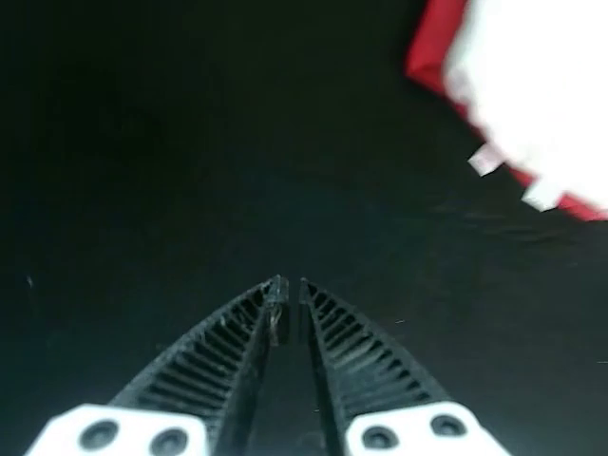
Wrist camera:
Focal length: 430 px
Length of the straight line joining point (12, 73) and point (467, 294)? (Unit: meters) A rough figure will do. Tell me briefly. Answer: Somewhere around 0.30m.
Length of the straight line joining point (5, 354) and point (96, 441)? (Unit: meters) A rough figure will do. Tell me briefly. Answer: Somewhere around 0.21m.
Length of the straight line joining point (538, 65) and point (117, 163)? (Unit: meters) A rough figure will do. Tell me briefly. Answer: Somewhere around 0.24m.
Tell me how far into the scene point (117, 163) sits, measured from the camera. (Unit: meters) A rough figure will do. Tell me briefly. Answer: Somewhere near 0.25m.
